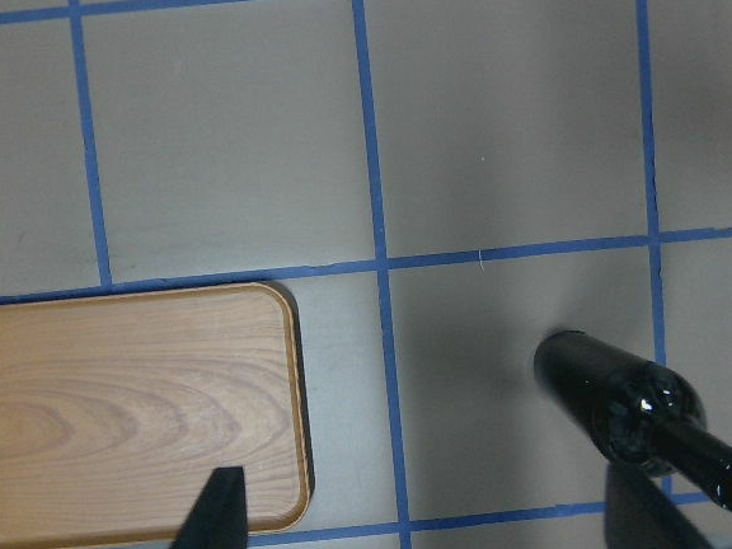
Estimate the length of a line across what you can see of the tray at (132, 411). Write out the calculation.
Real size ≈ 22.3 cm
Edge pixels: (121, 294), (143, 540)
Size in pixels = √((143 - 121)² + (540 - 294)²) = 247 px
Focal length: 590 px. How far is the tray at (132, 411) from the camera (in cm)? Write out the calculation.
Depth = focal length × real size / size in pixels = 590 × 22.3 / 247 = 53.3 cm
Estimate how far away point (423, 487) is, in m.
0.530
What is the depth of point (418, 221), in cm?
51.6
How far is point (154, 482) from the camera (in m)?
0.525
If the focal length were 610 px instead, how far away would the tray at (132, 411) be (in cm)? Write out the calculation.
Depth = focal length × real size / size in pixels = 610 × 22.3 / 247 = 55.1 cm
